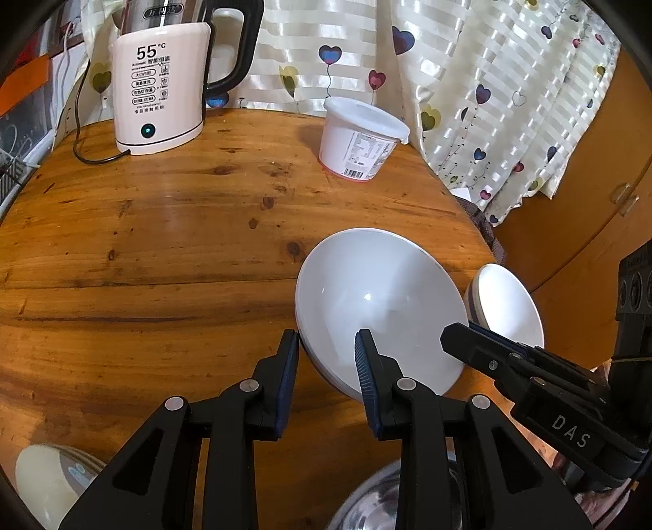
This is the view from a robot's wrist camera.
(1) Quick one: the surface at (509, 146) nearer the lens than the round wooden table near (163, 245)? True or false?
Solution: false
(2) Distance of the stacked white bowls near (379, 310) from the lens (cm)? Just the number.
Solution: 17
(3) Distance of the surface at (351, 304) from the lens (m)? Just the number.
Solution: 0.16
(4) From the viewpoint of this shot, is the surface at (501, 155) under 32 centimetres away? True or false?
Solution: false
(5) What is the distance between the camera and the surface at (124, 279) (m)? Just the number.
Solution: 0.16
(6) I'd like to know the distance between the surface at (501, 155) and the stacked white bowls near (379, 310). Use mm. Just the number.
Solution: 822
